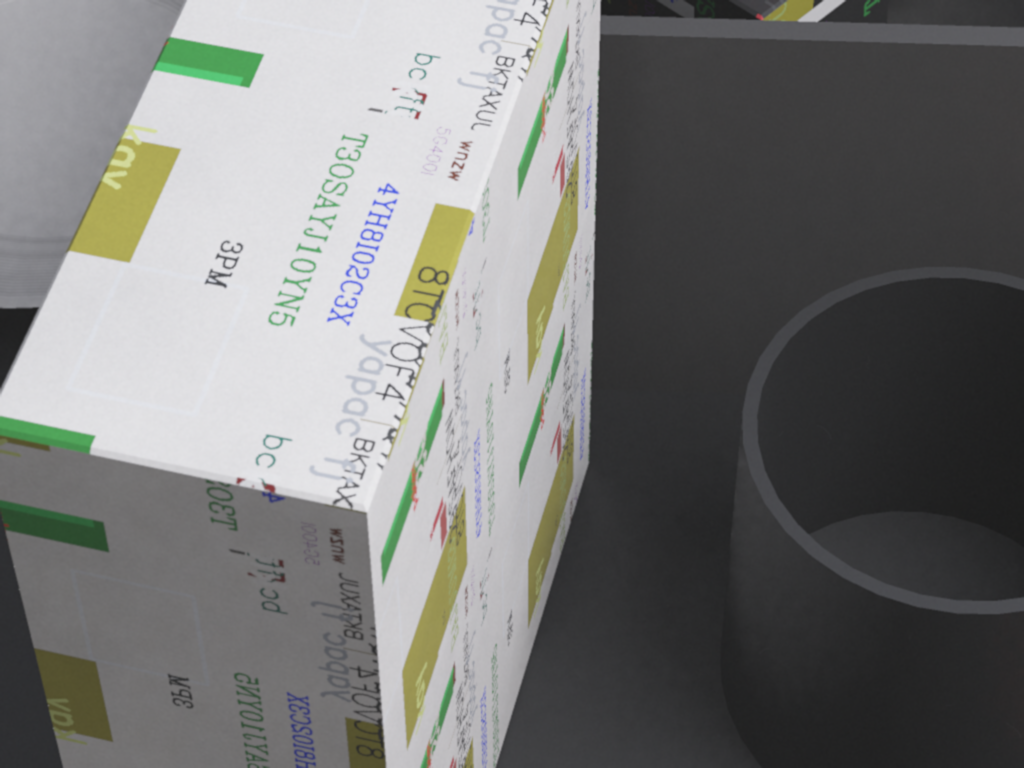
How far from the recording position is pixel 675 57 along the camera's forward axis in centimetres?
61.2

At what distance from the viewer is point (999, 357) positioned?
24.58 inches

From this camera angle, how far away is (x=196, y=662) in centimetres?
49.4

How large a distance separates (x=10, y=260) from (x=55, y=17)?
0.093m

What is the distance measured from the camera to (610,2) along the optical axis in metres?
0.705

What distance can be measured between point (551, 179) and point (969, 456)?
5.86 inches

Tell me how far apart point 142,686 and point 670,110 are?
191mm

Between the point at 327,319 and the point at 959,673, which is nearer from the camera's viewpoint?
the point at 327,319

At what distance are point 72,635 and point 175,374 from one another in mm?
61

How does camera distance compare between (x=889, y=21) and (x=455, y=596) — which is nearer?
(x=455, y=596)

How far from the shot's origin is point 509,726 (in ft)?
2.107

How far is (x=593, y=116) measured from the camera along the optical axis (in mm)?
589

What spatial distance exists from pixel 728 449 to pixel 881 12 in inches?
4.45

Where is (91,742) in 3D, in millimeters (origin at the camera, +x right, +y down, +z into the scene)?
(-76, 65, 526)

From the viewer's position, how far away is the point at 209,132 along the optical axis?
49.5cm

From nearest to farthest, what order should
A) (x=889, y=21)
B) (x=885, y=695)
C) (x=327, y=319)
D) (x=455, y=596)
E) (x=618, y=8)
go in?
(x=327, y=319) → (x=455, y=596) → (x=885, y=695) → (x=618, y=8) → (x=889, y=21)

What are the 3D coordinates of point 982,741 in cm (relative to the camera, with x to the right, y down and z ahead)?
(9.6, 7.3, 59.2)

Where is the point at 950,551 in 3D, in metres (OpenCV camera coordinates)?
(0.101, 0.039, 0.666)

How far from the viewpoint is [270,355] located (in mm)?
465

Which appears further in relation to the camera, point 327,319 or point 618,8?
point 618,8

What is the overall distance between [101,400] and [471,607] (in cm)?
12.4

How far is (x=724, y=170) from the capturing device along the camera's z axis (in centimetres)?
63.9

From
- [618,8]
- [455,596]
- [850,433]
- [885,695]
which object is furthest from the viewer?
[618,8]
